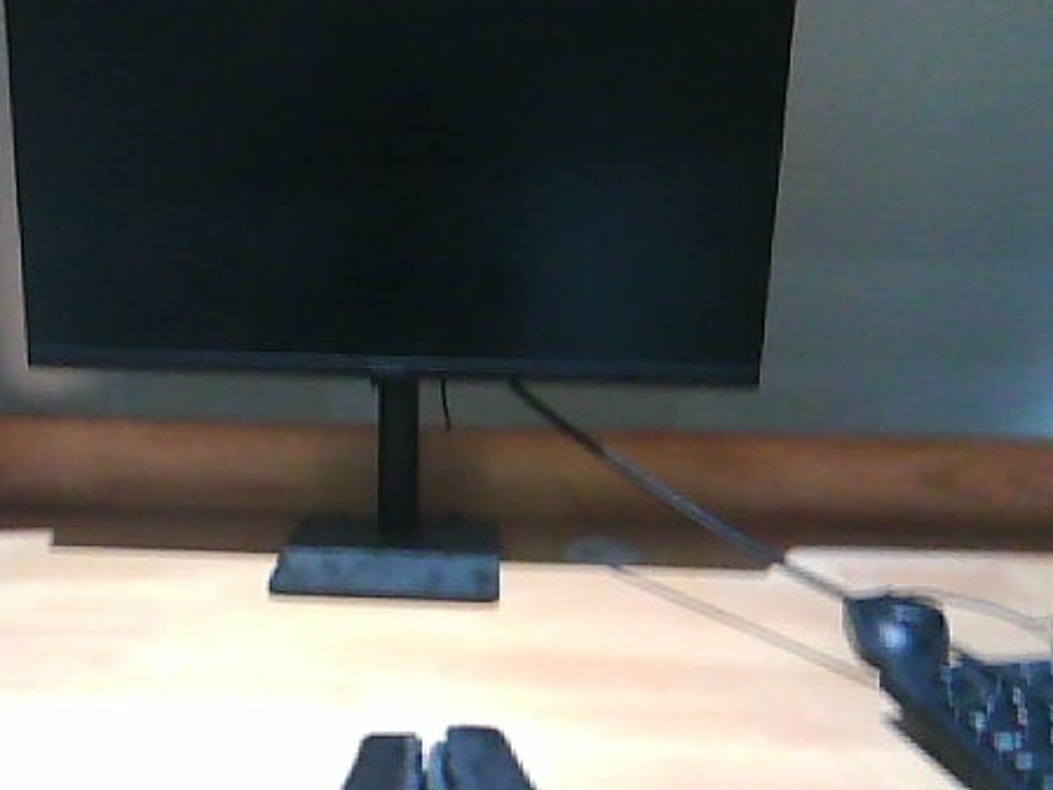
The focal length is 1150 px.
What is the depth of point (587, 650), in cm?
78.4
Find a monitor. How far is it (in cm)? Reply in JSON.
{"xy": [395, 188], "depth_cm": 81.3}
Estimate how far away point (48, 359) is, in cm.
85.4
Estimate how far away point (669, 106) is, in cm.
78.9
